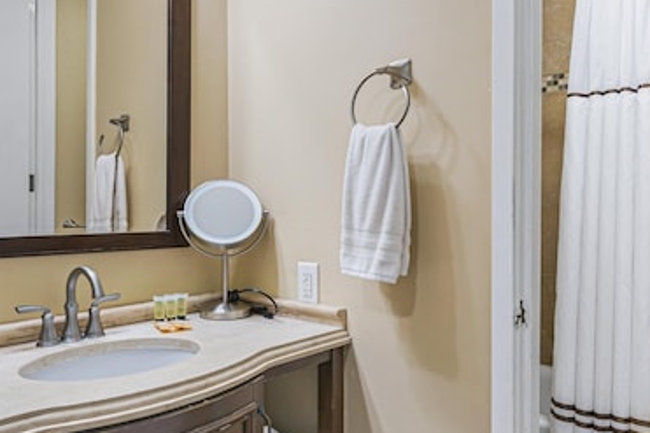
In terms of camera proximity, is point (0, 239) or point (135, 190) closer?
point (0, 239)

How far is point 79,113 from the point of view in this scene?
142cm

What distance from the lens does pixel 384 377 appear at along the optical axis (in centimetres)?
137

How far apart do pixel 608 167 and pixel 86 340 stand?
5.88 ft

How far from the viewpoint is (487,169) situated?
1.20 metres

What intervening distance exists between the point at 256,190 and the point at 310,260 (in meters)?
0.32

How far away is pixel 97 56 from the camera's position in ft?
4.78

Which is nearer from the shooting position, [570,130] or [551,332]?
[570,130]

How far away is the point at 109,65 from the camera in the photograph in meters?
1.49

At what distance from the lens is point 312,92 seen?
1508 mm

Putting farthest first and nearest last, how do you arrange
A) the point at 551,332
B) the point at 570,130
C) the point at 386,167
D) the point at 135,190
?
1. the point at 551,332
2. the point at 570,130
3. the point at 135,190
4. the point at 386,167

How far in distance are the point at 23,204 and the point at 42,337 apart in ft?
1.10

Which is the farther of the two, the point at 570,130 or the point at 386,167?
the point at 570,130

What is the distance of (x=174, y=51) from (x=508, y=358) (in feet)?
4.19

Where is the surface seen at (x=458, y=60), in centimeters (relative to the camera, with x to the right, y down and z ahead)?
(32, -37, 124)

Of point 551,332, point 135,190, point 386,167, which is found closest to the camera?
point 386,167

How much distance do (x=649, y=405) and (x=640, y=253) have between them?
516 mm

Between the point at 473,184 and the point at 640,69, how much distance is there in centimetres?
112

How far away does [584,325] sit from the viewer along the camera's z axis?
189 centimetres

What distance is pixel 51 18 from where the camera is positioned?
1.36 meters

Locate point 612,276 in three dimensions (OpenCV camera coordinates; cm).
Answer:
(103, 21, 185)

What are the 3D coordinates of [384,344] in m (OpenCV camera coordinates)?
(0.16, 0.34, 1.36)

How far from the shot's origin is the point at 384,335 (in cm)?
137
